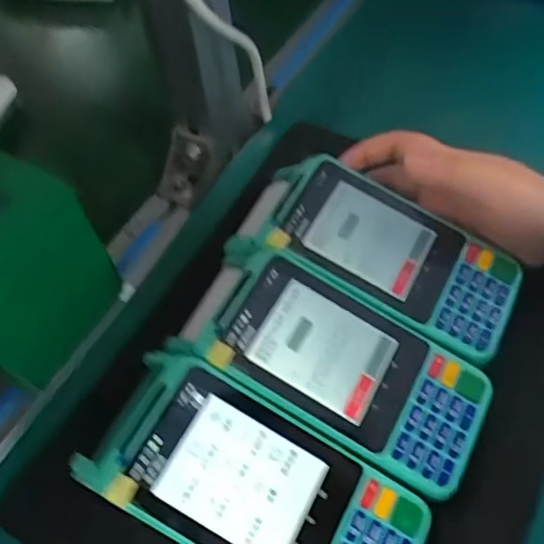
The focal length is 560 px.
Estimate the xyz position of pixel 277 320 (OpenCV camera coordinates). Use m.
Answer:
(0.003, 0.026, 0.297)

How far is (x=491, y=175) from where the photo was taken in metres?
0.30

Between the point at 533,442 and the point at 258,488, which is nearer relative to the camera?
the point at 258,488

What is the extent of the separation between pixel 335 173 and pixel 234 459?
179 millimetres

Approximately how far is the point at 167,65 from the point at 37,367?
21.8 cm

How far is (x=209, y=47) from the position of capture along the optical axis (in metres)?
0.36

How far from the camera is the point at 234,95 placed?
415 millimetres

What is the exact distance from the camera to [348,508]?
266 mm

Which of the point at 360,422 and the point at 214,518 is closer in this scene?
the point at 214,518

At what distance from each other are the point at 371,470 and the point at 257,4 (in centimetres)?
45.7

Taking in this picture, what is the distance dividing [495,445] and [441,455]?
6.0 cm

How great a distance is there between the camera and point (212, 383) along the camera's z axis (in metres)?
0.28

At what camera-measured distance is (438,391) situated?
292mm

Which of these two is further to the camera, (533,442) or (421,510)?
(533,442)

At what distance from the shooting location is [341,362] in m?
0.29

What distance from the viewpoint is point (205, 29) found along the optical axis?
0.34 m

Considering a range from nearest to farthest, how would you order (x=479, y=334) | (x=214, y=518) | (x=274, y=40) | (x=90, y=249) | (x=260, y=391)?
(x=214, y=518) → (x=260, y=391) → (x=479, y=334) → (x=90, y=249) → (x=274, y=40)

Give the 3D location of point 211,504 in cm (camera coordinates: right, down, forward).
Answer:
(-2.8, 10.6, 25.6)

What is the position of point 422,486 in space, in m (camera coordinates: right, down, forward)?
(0.074, 0.105, 0.274)

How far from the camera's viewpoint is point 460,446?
0.28 meters

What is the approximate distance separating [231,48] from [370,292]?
191mm

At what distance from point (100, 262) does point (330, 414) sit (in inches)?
6.93

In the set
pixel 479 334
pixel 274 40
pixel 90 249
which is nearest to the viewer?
pixel 479 334
